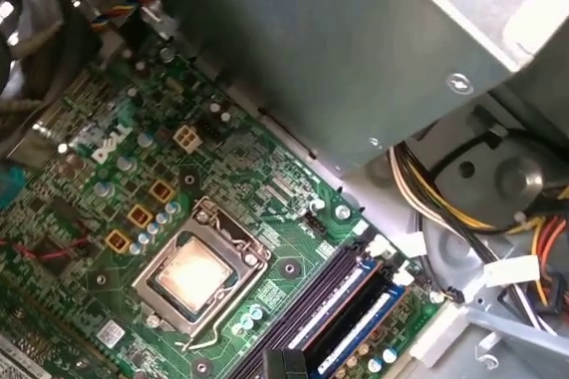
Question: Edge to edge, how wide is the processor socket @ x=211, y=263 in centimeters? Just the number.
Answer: 6.7

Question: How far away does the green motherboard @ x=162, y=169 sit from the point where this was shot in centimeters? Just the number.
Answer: 22.0

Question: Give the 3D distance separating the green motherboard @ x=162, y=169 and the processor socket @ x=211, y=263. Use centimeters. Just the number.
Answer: 6.0

